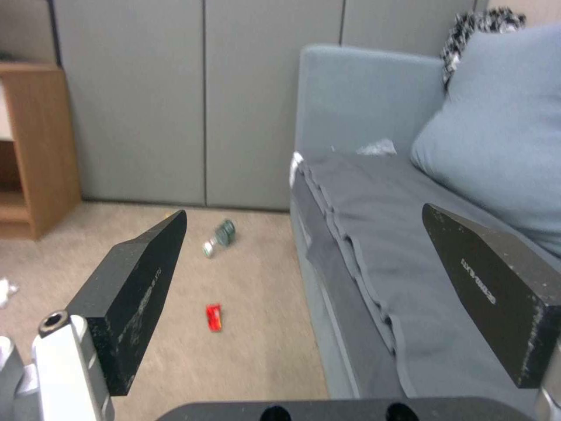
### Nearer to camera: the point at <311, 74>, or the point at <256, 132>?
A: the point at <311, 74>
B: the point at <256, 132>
A

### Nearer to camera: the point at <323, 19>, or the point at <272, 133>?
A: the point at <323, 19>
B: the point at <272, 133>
A

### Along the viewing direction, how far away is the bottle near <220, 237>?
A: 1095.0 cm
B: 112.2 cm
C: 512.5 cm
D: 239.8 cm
B

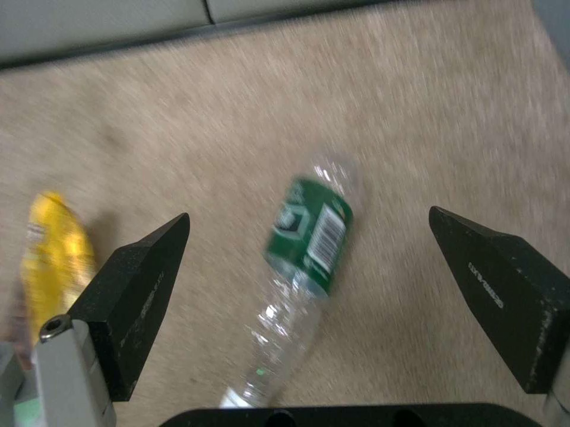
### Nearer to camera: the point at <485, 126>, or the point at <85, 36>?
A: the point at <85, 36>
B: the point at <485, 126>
B

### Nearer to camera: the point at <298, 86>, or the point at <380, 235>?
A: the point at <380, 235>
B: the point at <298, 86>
A

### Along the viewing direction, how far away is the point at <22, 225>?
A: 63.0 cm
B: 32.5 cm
B

